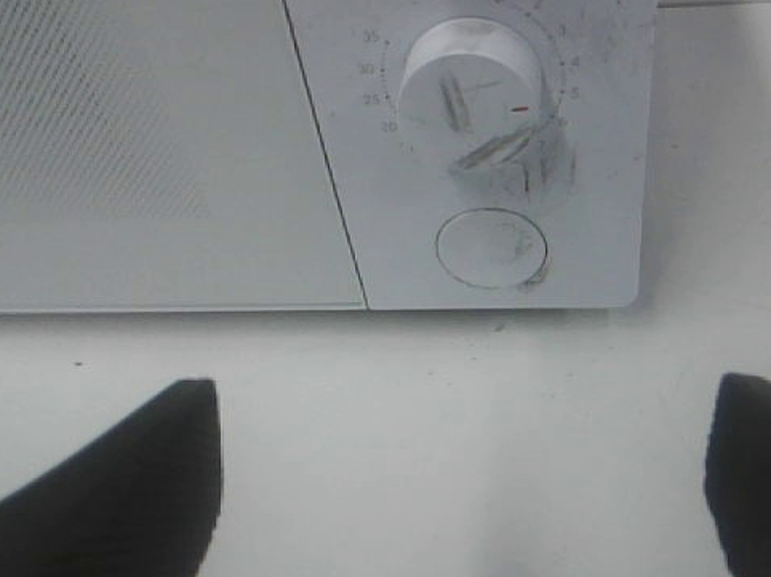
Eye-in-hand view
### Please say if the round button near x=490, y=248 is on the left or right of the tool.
right

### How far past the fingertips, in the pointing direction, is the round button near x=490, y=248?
5.3in

